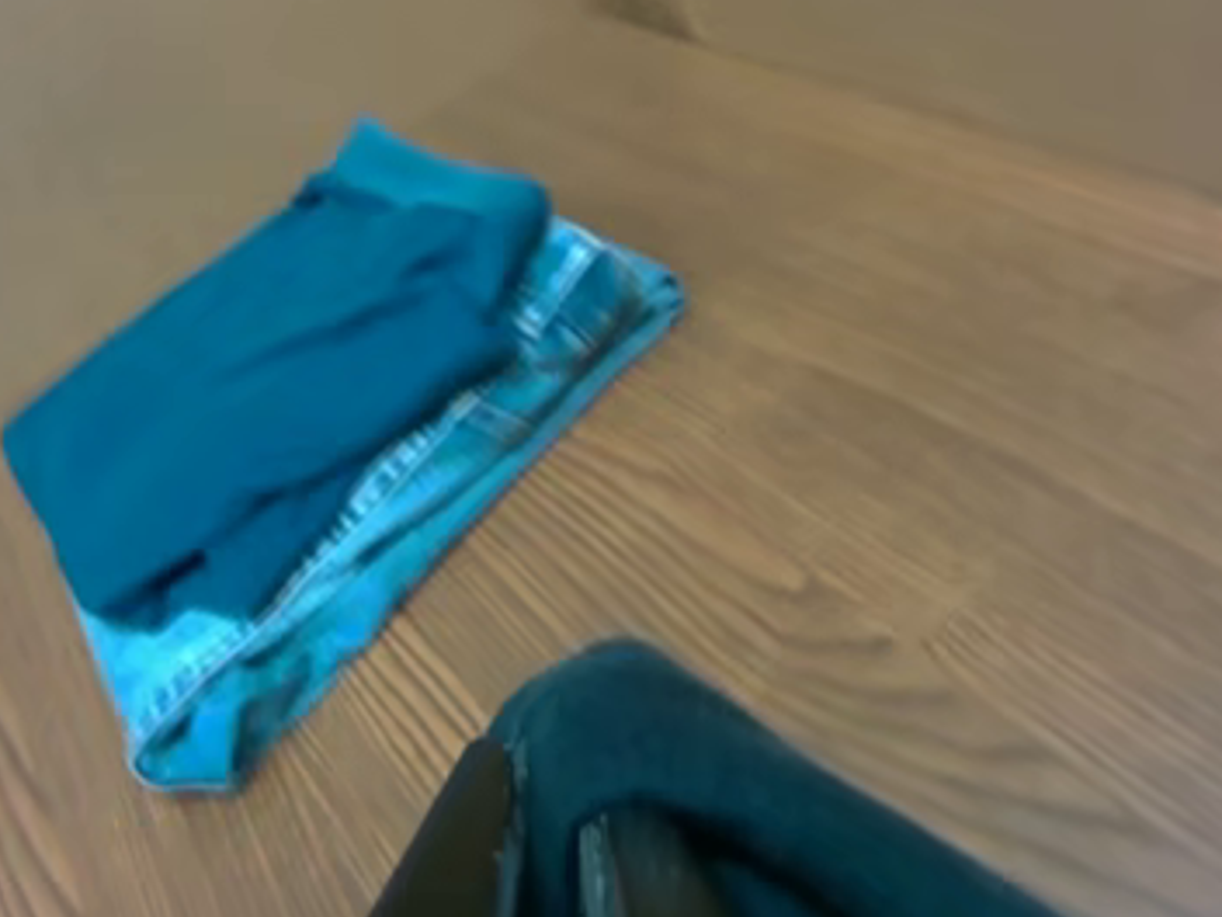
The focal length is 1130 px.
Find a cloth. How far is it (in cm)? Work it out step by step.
Pixel: (192, 449)
Edges: (67, 573), (528, 182)
Size in pixels = sqrt((528 - 67)^2 + (573 - 182)^2) = 604 px
Physical size: about 26.4 cm
Depth = focal length * physical size / size in pixels = 1130 * 26.4 / 604 = 49.4 cm
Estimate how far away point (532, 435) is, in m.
0.508
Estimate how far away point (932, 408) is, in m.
0.455
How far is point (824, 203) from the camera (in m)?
0.573
